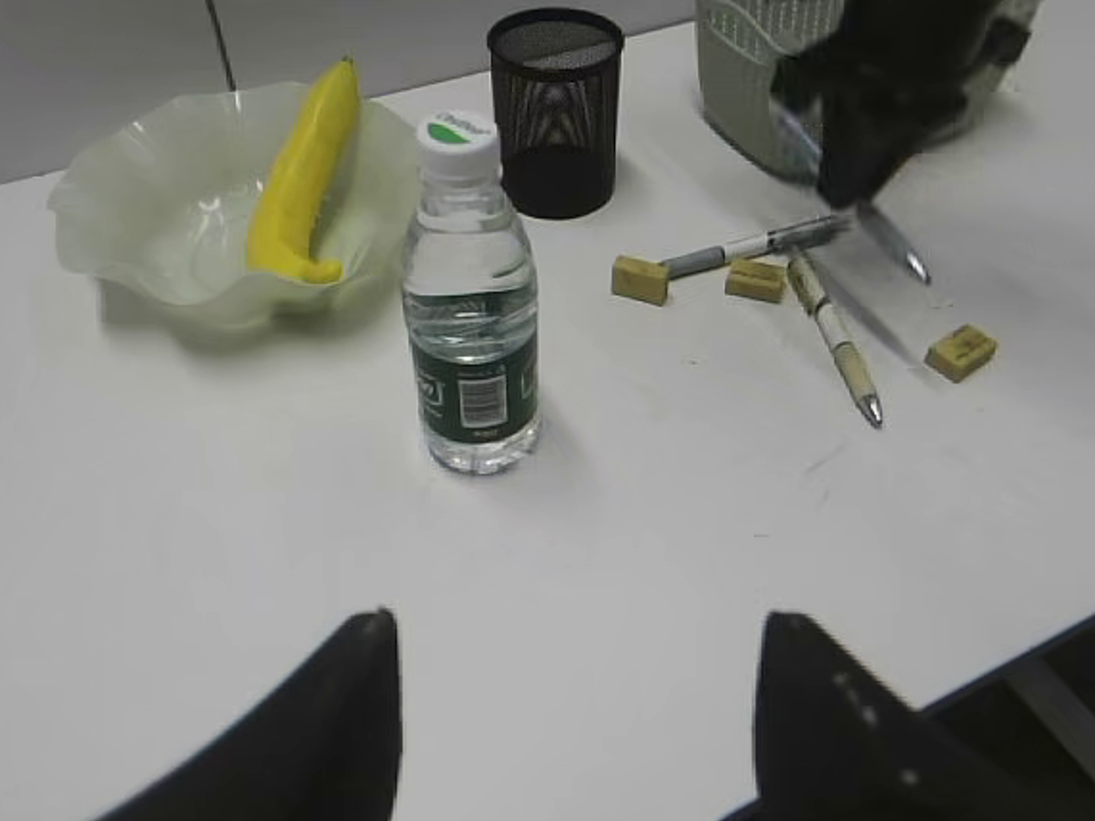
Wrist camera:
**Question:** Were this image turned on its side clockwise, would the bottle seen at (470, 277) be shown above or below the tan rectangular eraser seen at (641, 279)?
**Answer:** above

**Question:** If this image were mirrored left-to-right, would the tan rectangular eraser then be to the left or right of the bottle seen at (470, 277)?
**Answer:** left

